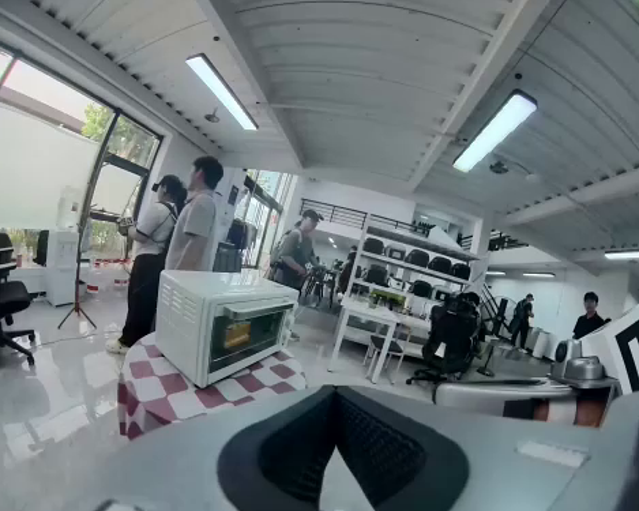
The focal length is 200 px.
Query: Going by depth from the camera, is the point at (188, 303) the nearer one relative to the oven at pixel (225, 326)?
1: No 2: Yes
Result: 2
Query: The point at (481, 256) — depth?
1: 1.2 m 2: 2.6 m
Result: 2
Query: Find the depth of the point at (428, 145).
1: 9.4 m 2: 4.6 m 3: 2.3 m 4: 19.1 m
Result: 3
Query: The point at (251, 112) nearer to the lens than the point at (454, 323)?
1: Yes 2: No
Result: 2
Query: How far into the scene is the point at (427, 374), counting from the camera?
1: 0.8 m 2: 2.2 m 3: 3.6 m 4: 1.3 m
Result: 2
